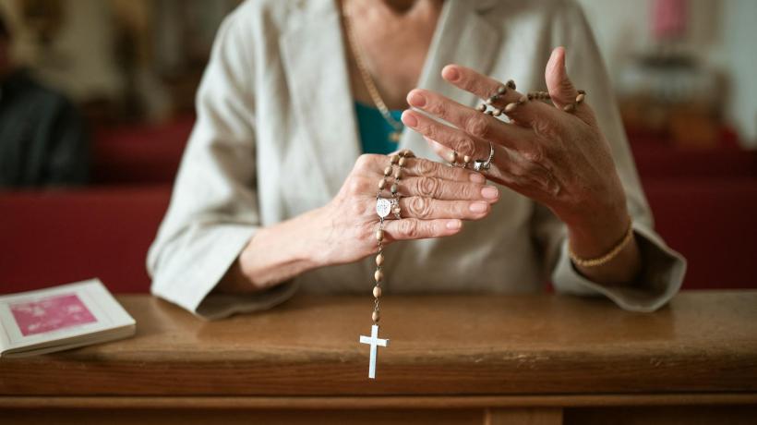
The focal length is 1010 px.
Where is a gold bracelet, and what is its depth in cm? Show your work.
Location: (606, 256)
Edges: (575, 264), (632, 236)
Size in pixels = sqrt((632 - 575)^2 + (264 - 236)^2) = 64 px
Real size ≈ 6.1 cm
Depth = focal length * real size / size in pixels = 1010 * 6.1 / 64 = 96.3 cm
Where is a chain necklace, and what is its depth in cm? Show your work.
Location: (370, 80)
Edges: (345, 6), (398, 141)
Size in pixels = sqrt((398 - 345)^2 + (141 - 6)^2) = 145 px
Real size ≈ 16.2 cm
Depth = focal length * real size / size in pixels = 1010 * 16.2 / 145 = 112.8 cm
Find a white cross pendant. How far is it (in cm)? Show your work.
Location: (373, 347)
Edges: (372, 378), (374, 324)
Size in pixels = sqrt((374 - 372)^2 + (378 - 324)^2) = 54 px
Real size ≈ 4.5 cm
Depth = focal length * real size / size in pixels = 1010 * 4.5 / 54 = 84.2 cm
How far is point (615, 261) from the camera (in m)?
0.98
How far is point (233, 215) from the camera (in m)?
1.09
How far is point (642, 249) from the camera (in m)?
1.02
